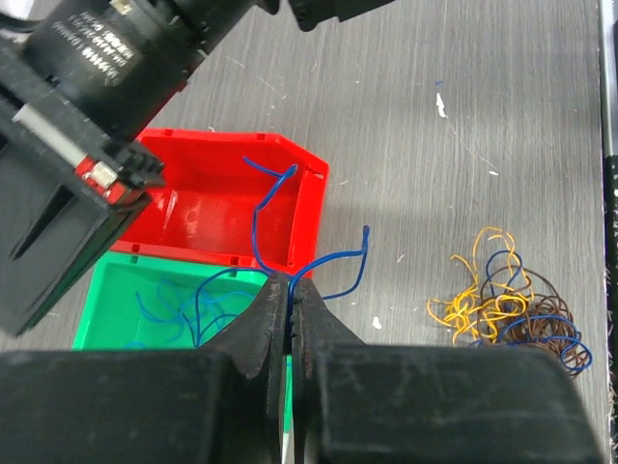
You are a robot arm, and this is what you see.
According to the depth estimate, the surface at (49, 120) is six inches from the camera.
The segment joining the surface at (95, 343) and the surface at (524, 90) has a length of nineteen inches.
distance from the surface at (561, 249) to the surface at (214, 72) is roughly sixteen inches
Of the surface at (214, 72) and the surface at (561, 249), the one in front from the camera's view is the surface at (561, 249).
